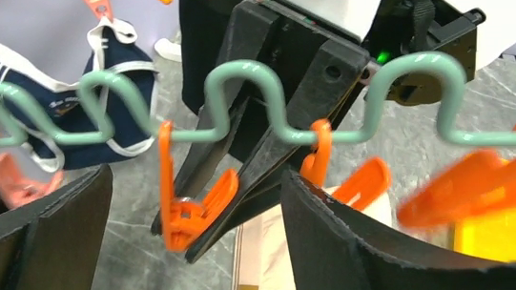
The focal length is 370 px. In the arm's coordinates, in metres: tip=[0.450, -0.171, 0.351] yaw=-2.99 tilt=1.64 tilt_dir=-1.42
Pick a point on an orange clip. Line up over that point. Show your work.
Orange clip: at (187, 217)
Where the gripper would land: (203, 219)
Gap right in the image ≈ -0.008 m
Gap up in the image ≈ 0.001 m
Image right, in the arm's axes = (cos(yaw), sin(yaw)) = (cos(-2.99), sin(-2.99)) = (-0.989, -0.151)
Image up, in the arm's axes = (-sin(yaw), cos(yaw)) = (0.151, -0.989)
Move = gap right × image right + gap up × image up = -0.008 × (-0.989, -0.151) + 0.001 × (0.151, -0.989) = (0.008, 0.000) m
Goal = tip + move = (0.450, -0.171) + (0.008, 0.000) = (0.458, -0.171) m
Distance to move = √(0.008² + 0.000²) = 0.008 m
Lined up before moving (within 0.02 m)? 0.008 < 0.02, so yes
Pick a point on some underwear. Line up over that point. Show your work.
Underwear: at (111, 40)
Where the gripper would land: (203, 219)
Gap right in the image ≈ -0.101 m
Gap up in the image ≈ 0.224 m
Image right, in the arm's axes = (cos(yaw), sin(yaw)) = (cos(-2.99), sin(-2.99)) = (-0.989, -0.151)
Image up, in the arm's axes = (-sin(yaw), cos(yaw)) = (0.151, -0.989)
Move = gap right × image right + gap up × image up = -0.101 × (-0.989, -0.151) + 0.224 × (0.151, -0.989) = (0.134, -0.206) m
Goal = tip + move = (0.450, -0.171) + (0.134, -0.206) = (0.584, -0.377) m
Distance to move = √(0.134² + (-0.206)²) = 0.246 m
Lined up before moving (within 0.02 m)? 0.246 ≥ 0.02, so no
